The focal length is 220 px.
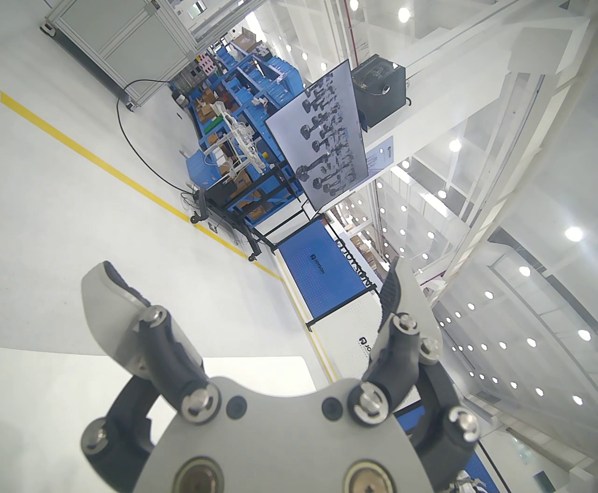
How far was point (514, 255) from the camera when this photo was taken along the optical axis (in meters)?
4.623

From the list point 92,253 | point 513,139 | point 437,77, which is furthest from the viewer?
point 513,139

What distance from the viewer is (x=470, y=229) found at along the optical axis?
4.809 metres

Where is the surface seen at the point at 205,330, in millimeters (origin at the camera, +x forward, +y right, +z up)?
(1387, -500, -501)

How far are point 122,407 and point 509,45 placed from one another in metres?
4.388

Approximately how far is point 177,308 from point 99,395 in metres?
1.147

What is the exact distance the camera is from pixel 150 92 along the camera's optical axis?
2.173m

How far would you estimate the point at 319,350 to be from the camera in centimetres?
296.8

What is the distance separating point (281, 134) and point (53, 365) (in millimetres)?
1902

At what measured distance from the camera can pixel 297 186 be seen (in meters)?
2.686

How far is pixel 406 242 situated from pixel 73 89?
25.081 ft

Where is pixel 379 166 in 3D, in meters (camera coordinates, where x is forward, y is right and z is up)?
(3.221, 1.364, 1.217)

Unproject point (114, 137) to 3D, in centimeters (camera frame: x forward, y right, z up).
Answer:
(170.6, -136.4, 90.5)

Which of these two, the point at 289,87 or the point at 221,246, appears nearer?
the point at 221,246

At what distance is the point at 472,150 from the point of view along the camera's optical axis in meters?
3.786

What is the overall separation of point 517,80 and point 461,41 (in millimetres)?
921

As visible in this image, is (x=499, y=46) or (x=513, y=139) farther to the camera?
(x=513, y=139)

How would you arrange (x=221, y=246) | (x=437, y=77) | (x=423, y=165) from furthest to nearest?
1. (x=423, y=165)
2. (x=437, y=77)
3. (x=221, y=246)

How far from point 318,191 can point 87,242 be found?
2.012m

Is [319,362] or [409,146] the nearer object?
[319,362]

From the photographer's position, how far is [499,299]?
17.589ft

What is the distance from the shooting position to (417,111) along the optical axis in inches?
104.24

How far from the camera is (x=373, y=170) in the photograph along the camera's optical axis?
3.225 meters
